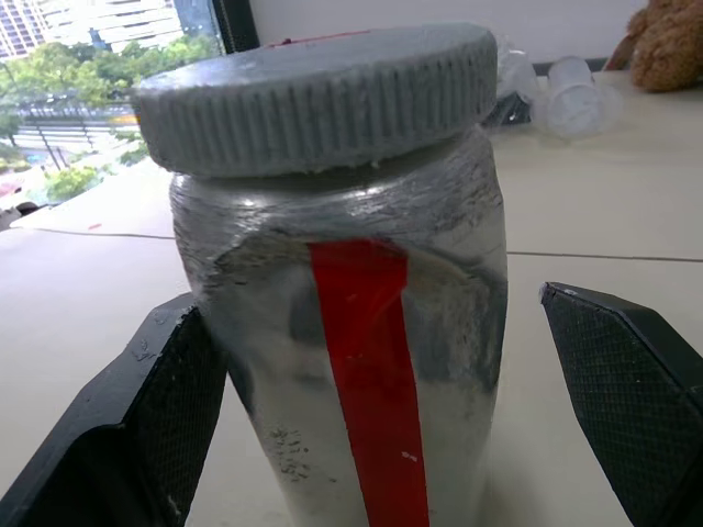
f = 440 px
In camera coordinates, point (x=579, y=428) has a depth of 8.7 cm.
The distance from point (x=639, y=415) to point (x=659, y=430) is 0.4 cm.
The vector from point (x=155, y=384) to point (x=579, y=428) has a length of 8.0 cm.
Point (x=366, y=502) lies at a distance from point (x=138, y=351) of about 4.9 cm.
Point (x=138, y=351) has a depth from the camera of 6.6 cm.
